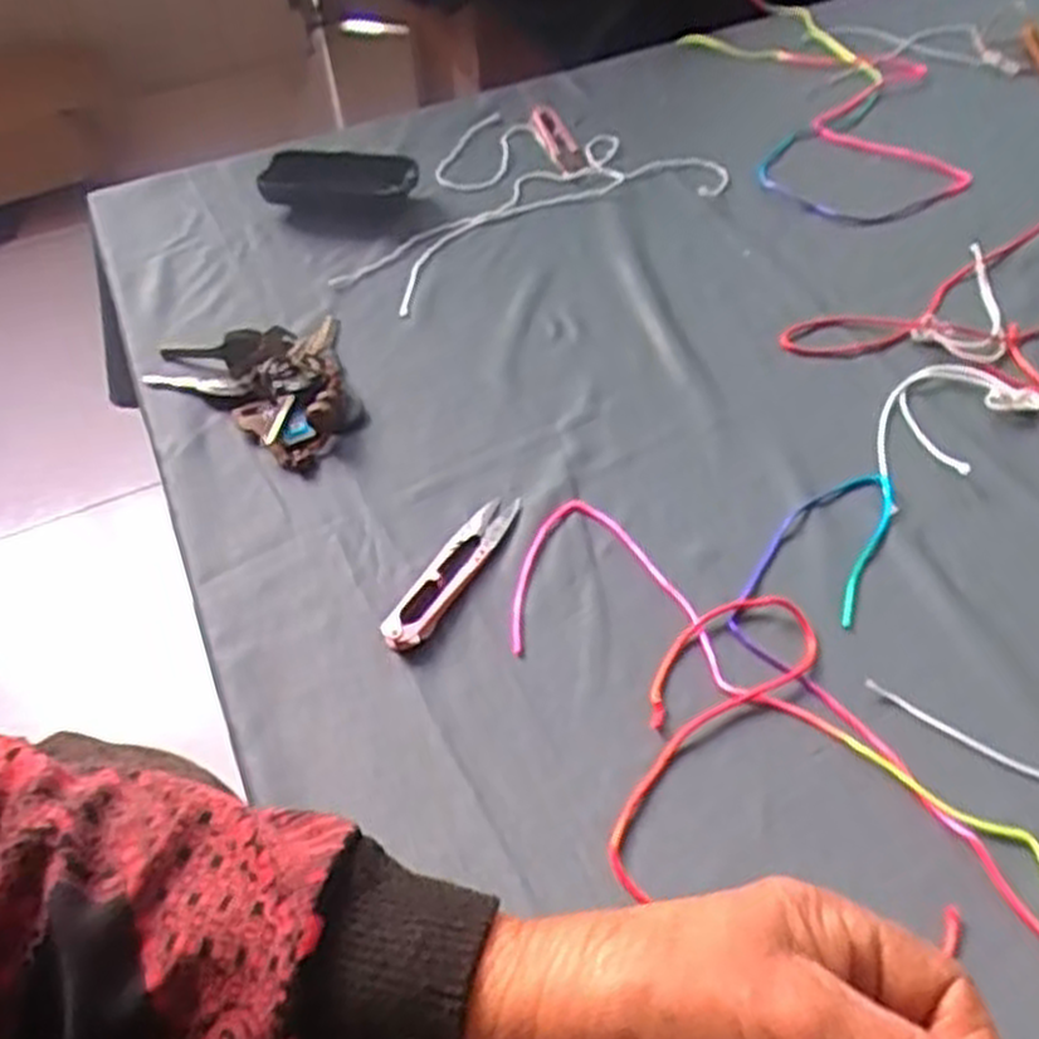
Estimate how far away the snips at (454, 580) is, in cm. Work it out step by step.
Edges: (517, 498), (394, 652)
Real size ≈ 9.6 cm
Apparent size = √((517 − 394)² + (652 − 498)²) = 197 px
Focal length ≈ 970 px
Depth = focal length × real size / apparent size = 970 × 9.6 / 197 = 47.3 cm
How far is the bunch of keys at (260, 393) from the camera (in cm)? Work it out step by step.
Edges: (141, 381), (349, 381)
Real size ≈ 12.3 cm
Apparent size = 349 − 141 = 208 px
Depth = focal length × real size / apparent size = 970 × 12.3 / 208 = 57.4 cm
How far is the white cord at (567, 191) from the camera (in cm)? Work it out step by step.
Edges: (336, 290), (684, 157)
Real size ≈ 27.5 cm
Apparent size = √((684 − 336)² + (290 − 157)²) = 373 px
Depth = focal length × real size / apparent size = 970 × 27.5 / 373 = 71.5 cm
